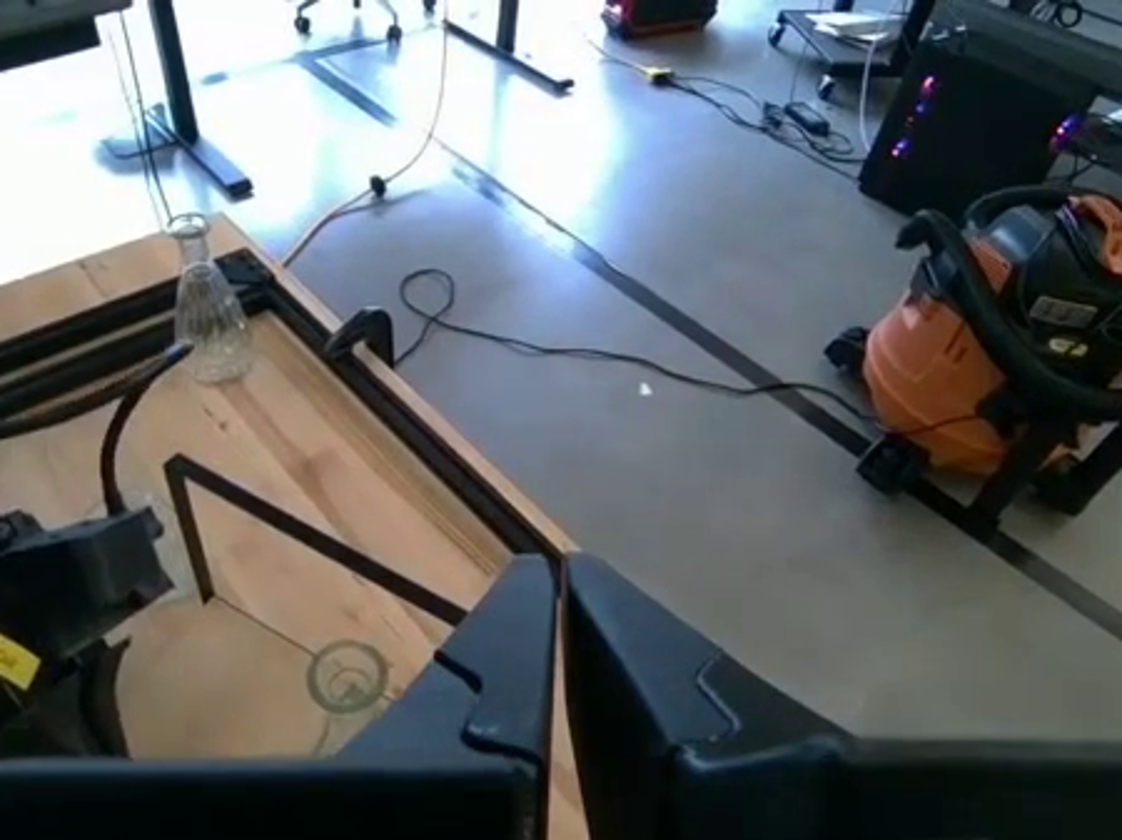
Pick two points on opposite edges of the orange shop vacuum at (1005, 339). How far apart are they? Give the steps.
Real size ≈ 70.8 cm
Edges: (970, 207), (1049, 505)
Size in pixels = √((1049 − 970)² + (505 − 207)²) = 308 px
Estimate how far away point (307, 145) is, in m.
2.824
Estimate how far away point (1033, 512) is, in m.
1.843
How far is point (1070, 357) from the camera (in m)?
1.539
